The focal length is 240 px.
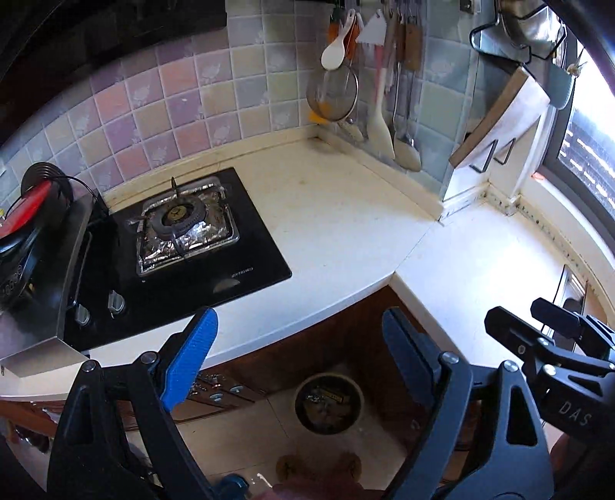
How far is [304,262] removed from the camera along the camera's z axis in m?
0.440

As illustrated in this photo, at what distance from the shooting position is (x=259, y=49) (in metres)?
0.530

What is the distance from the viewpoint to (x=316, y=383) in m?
0.819

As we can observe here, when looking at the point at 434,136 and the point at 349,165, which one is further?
the point at 349,165

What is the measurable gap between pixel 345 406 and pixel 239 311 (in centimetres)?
75.7

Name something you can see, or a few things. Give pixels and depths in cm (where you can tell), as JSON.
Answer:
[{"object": "black gas hob", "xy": [185, 226], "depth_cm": 47.5}, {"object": "white L-shaped counter", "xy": [346, 215], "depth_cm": 52.6}, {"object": "dark appliance", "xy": [35, 246]}, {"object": "round cream trash bin", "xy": [328, 402], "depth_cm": 83.2}]

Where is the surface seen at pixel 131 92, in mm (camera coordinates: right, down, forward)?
(-478, -427, 433)

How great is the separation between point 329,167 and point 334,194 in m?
0.143

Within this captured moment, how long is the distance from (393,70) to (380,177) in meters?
0.304

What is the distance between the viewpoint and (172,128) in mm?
583

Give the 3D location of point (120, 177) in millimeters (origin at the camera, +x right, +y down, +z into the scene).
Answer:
(-589, -218, 582)

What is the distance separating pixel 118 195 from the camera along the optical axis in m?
0.612

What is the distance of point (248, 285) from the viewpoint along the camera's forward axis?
0.405 m

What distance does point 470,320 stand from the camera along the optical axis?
32.8 centimetres

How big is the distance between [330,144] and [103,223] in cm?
80.4

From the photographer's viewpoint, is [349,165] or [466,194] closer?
[466,194]

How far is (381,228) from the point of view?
19.53 inches
